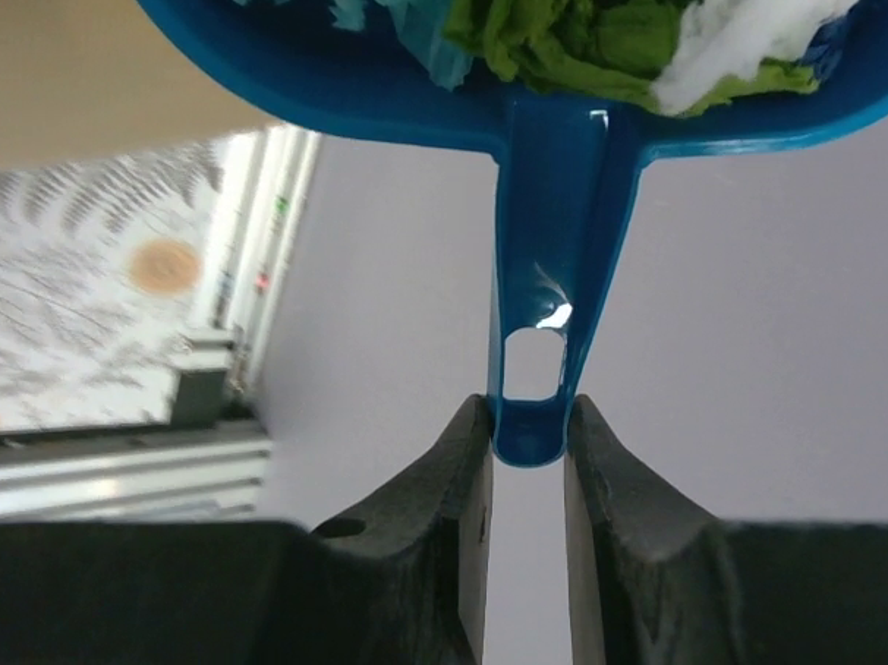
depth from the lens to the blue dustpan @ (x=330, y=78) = 8.6 centimetres
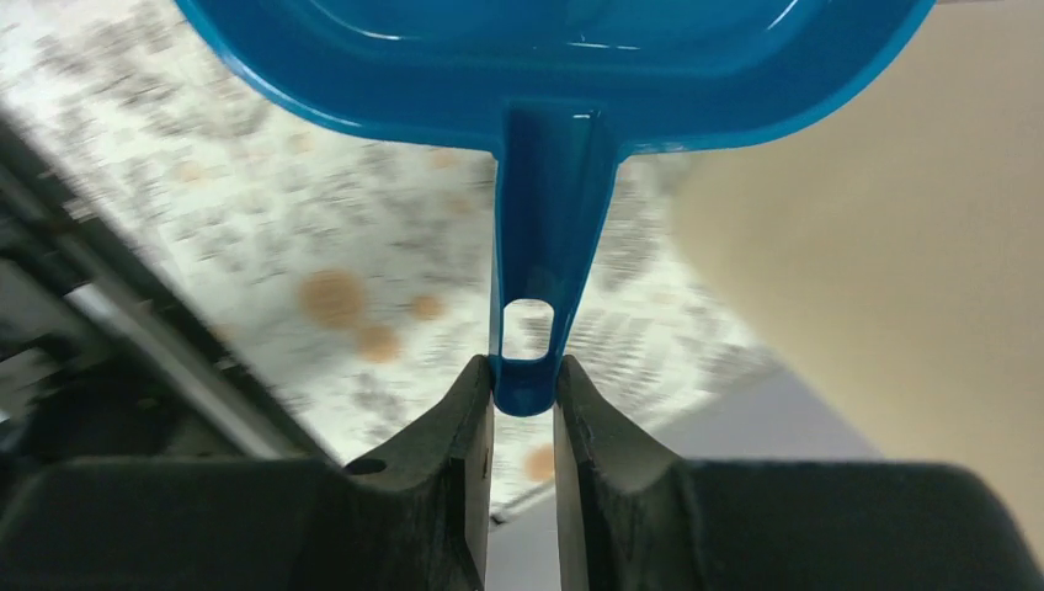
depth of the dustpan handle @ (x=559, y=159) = 9.5 centimetres
